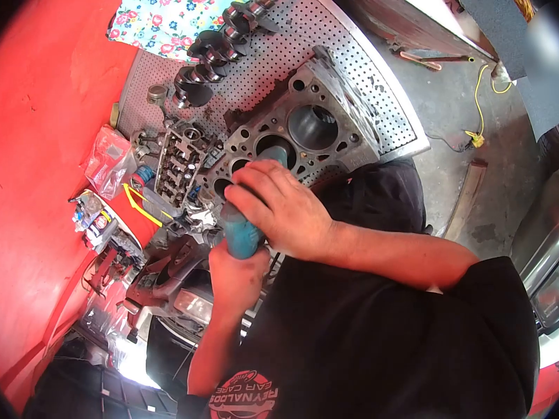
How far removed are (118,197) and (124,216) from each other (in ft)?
0.366

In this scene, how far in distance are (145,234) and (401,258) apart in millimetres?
1269

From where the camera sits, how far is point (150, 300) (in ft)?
7.126

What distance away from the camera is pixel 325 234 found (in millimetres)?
260

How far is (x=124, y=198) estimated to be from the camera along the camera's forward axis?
910 mm

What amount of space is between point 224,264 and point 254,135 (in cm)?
20.4

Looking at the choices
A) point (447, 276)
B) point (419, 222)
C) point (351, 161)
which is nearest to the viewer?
point (447, 276)

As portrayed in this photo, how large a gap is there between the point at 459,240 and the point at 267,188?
70.26 inches

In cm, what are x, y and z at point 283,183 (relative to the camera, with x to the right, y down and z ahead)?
(0.4, -2.9, 24.5)

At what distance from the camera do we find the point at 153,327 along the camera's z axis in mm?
1784

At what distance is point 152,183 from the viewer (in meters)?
0.885

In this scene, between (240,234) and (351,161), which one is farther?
(351,161)

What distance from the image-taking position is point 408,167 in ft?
1.608

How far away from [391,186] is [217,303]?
0.419 metres

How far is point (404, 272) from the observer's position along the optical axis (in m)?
0.229

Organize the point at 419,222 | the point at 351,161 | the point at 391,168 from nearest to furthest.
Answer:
the point at 351,161 < the point at 419,222 < the point at 391,168

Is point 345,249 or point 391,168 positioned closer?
point 345,249

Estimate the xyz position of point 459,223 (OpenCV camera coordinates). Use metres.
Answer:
(1.303, 0.089, 1.156)

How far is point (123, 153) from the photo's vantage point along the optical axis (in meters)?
0.777

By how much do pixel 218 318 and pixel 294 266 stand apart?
0.130 m

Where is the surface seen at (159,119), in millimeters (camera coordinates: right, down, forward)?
(-461, -348, 682)

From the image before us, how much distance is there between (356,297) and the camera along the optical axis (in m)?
0.217
